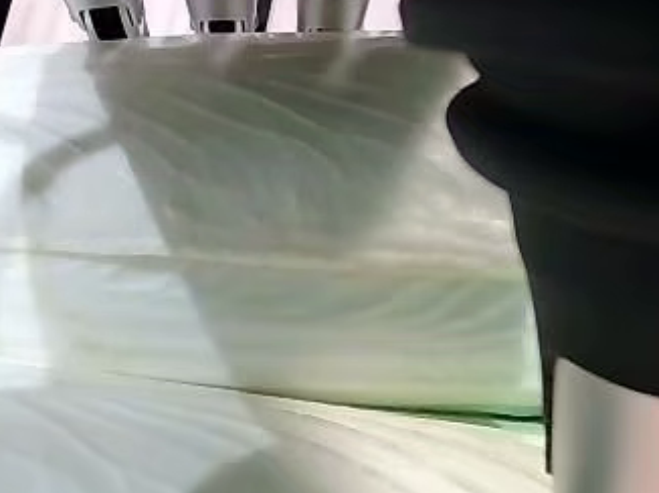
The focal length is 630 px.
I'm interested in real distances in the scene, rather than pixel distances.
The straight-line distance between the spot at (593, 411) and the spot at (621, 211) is 3.3 centimetres.
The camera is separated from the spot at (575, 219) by 6.5 centimetres.
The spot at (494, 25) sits 6.1 centimetres from the camera.
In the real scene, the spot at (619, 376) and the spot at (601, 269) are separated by 1.5 centimetres, point to point.
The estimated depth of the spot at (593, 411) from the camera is 8.2 centimetres.
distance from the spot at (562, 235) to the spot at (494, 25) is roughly 2.3 centimetres
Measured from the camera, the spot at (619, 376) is 7.5 centimetres away.
